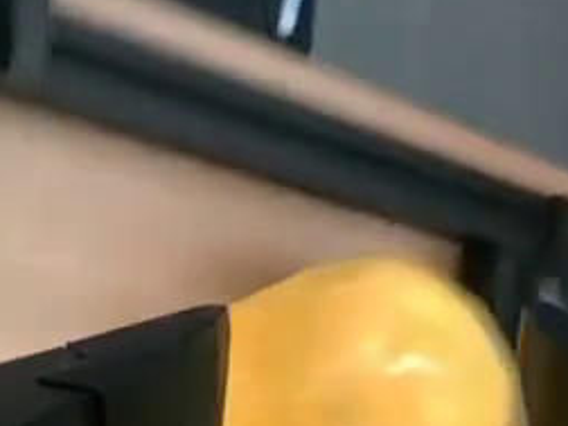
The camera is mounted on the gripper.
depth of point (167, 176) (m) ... 0.187
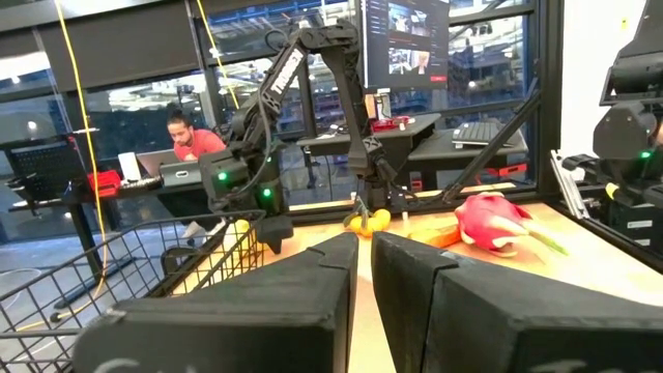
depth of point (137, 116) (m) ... 3.343
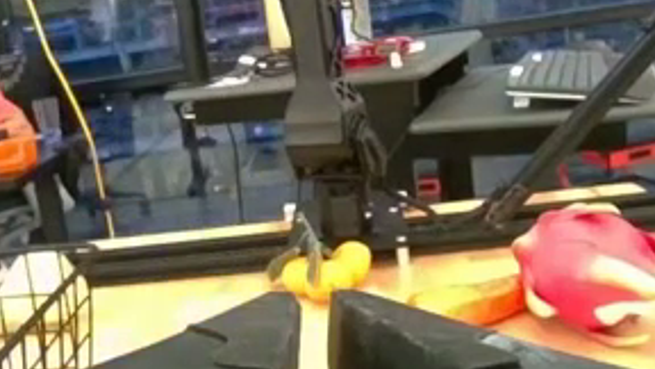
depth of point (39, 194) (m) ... 2.502
